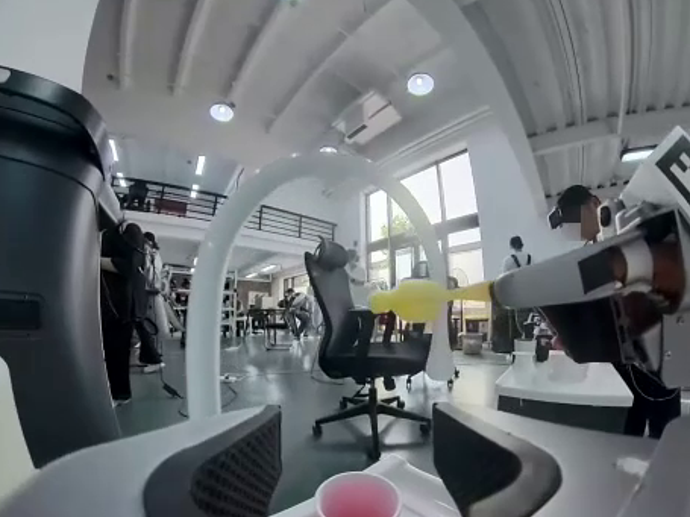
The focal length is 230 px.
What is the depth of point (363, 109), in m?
4.057
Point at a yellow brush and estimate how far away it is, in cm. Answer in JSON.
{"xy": [416, 300], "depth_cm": 16.5}
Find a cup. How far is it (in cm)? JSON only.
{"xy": [358, 505], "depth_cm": 17.0}
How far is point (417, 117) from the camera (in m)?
4.156
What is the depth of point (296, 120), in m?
4.664
